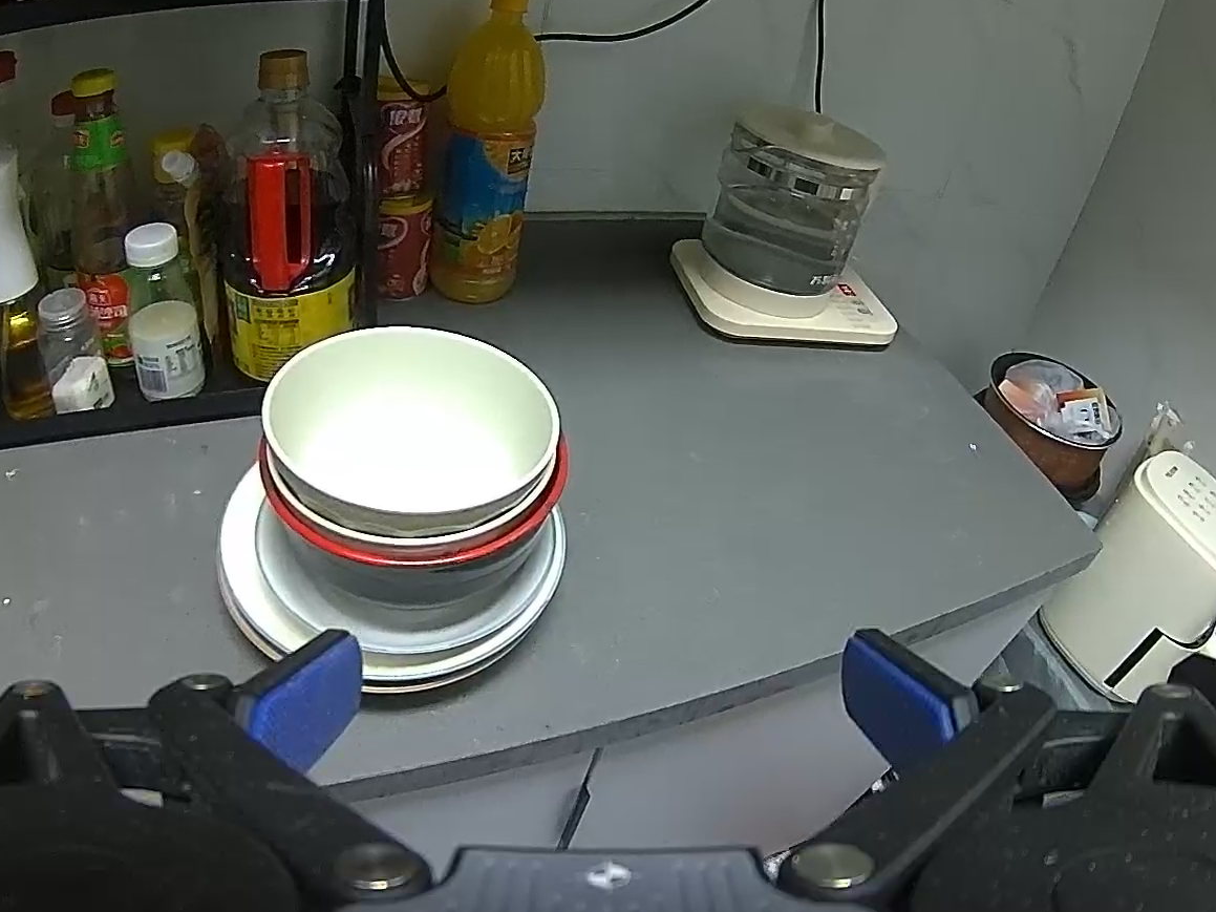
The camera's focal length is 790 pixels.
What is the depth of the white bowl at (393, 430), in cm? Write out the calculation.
Real span ~ 15.1 cm
Edge pixels: (263, 431), (558, 431)
Span in pixels = 558 - 263 = 295 px
Depth = focal length * real span / span in pixels = 790 * 15.1 / 295 = 40.4 cm
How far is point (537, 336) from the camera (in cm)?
68.5
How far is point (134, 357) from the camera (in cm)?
49.6
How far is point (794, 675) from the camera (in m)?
0.48
